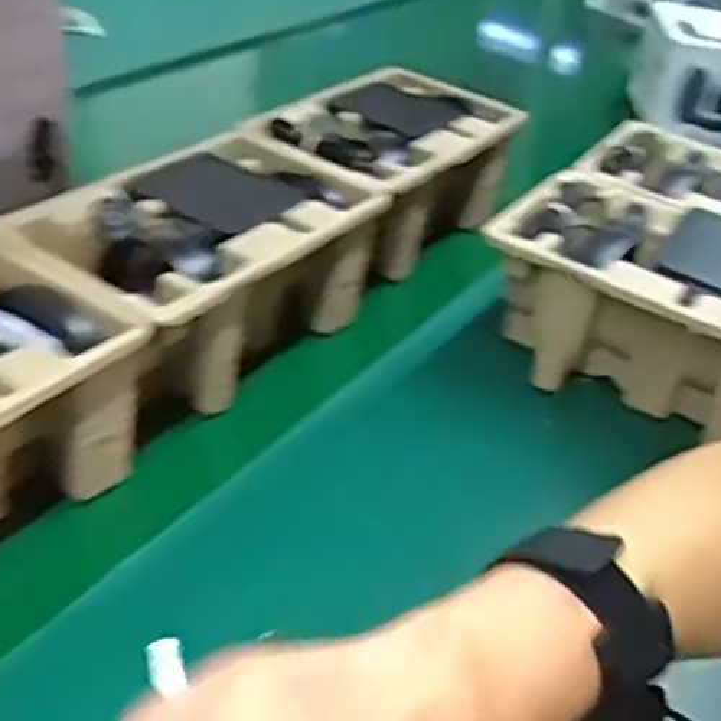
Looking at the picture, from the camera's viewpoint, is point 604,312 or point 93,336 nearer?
point 93,336

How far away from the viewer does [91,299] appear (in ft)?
1.755

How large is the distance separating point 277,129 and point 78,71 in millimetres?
1535

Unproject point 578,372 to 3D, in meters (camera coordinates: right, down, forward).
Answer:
(0.160, 0.009, 0.682)

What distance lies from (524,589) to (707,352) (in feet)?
1.169

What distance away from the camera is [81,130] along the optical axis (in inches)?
83.64

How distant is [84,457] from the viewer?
0.546 meters

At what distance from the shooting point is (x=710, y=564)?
0.347m

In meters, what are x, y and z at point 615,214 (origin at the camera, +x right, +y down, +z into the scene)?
(0.187, -0.107, 0.681)

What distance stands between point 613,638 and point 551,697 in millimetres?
32

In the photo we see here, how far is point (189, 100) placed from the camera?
230.4 centimetres

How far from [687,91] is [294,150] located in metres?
0.562

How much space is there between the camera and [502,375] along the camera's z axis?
2.234 feet

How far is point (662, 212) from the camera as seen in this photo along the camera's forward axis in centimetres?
67.5

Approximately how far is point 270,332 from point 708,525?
1.313 feet

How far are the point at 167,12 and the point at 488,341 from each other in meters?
1.716

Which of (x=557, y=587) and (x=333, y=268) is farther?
(x=333, y=268)

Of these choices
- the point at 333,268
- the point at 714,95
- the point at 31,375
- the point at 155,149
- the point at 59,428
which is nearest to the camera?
the point at 31,375

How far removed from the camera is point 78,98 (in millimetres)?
2093

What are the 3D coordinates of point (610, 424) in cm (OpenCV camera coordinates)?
(17.4, 4.5, 64.4)

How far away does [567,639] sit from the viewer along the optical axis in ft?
0.979

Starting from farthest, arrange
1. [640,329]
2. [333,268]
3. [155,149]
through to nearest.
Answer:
[155,149] → [333,268] → [640,329]
